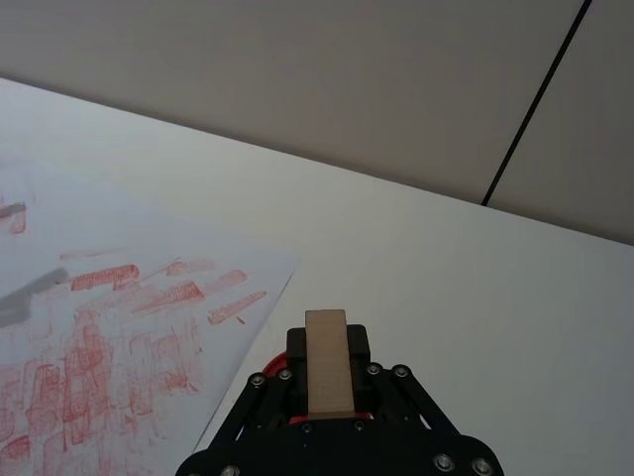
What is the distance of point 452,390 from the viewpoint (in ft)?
0.770

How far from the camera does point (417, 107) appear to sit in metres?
0.313

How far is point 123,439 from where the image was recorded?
20.7cm

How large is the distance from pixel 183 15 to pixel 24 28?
20.8 cm

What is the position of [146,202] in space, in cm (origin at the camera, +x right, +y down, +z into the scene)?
(-14.2, -2.9, 32.3)

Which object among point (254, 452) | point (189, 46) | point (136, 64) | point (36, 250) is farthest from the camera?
point (136, 64)

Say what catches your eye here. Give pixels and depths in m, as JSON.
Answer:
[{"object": "stamp", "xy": [327, 362], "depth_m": 0.154}]

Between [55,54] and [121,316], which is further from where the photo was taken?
[55,54]

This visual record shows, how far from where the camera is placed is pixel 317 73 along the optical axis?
1.070 ft

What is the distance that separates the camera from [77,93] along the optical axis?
0.440m

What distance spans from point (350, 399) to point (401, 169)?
0.828 ft

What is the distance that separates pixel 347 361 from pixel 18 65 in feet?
1.716

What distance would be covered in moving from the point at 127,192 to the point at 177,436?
0.207 meters

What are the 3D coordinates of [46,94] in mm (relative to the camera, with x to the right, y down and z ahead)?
(-297, -158, 424)

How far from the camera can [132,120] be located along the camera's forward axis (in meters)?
0.400

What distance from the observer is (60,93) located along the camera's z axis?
44.9 cm

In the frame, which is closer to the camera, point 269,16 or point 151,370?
point 151,370

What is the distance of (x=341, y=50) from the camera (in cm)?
30.6
